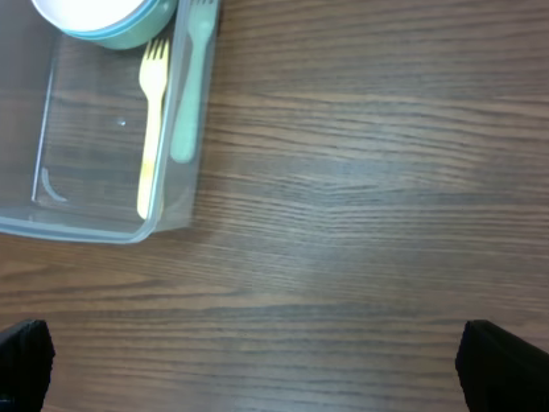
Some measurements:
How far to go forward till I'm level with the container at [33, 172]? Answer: 11.7 inches
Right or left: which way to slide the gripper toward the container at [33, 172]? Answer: left
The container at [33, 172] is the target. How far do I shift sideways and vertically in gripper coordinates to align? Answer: 8.0 inches left and 3.2 inches down
